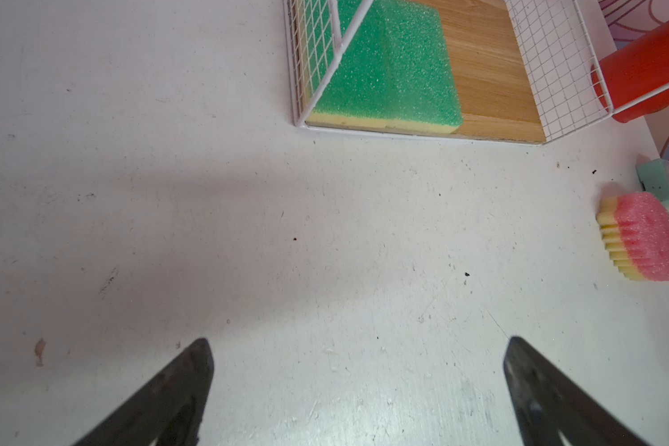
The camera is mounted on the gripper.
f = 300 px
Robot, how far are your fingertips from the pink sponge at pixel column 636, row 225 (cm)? about 40.2 centimetres
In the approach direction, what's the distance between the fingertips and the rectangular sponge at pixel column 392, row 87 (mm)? about 181 millimetres
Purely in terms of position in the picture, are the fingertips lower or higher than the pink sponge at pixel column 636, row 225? lower
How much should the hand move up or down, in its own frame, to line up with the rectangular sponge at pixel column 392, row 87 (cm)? up: 4.7 centimetres
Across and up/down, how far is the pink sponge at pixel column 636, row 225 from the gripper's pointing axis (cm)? right: 31.9 centimetres, down: 10.3 centimetres
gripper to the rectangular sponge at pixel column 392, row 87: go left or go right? right
